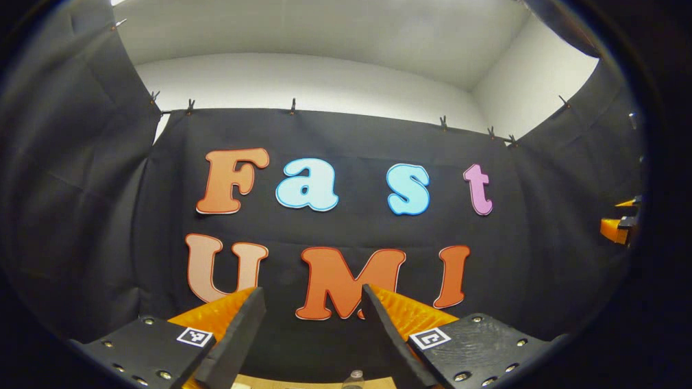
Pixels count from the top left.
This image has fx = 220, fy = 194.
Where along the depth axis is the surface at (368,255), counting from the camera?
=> 67.0 cm
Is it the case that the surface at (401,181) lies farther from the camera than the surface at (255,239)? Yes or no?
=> yes
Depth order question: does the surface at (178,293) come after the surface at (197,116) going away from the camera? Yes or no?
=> no
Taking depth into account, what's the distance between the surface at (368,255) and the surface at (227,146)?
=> 68.9 cm
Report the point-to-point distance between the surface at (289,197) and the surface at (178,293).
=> 58.1 cm
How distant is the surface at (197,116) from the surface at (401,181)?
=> 92.6 cm
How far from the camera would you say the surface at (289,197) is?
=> 70.8 cm
